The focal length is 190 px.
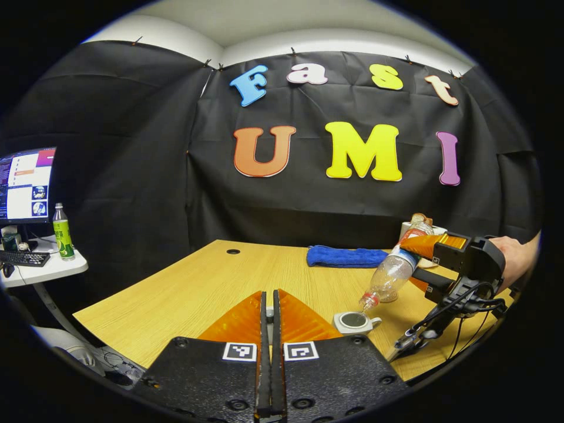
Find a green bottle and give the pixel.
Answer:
(63, 232)

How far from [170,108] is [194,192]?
1.837 feet

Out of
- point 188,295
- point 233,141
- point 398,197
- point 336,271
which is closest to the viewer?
point 188,295

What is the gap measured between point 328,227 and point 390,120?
2.193ft

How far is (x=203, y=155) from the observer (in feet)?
2.885

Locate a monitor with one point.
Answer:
(22, 184)

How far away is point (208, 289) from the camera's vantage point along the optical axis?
38.3 centimetres

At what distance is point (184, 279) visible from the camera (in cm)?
40.9

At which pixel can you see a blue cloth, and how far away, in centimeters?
(345,256), 63.8 centimeters

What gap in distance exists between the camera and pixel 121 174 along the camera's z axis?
1.850 feet

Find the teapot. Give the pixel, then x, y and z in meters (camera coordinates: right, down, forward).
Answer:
(354,322), at (0.110, 0.185, 0.216)

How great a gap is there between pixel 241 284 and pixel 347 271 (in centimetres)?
34.1

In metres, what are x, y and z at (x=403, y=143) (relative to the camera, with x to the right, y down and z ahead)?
(0.566, -0.358, 0.680)

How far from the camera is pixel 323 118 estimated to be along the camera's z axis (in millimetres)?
788

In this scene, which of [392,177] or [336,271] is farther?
[392,177]

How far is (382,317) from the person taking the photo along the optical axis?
29.3 cm

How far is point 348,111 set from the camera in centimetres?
75.2

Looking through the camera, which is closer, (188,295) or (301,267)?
(188,295)

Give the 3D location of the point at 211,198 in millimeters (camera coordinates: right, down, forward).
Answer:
(-362, -75, 911)

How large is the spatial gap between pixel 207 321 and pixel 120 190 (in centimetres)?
70.2

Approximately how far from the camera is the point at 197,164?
88.7 cm
